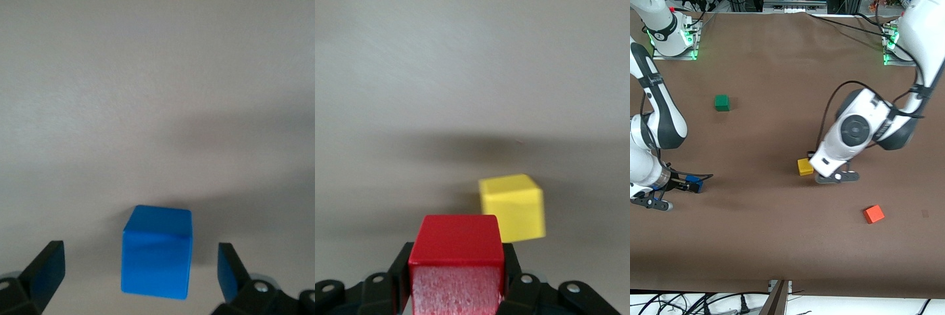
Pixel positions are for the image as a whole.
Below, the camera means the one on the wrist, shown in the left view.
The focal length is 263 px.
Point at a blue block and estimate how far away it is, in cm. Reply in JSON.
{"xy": [157, 253], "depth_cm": 18.1}
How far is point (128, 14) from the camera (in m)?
0.20
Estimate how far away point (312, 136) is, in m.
0.21
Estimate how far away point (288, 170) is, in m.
0.21
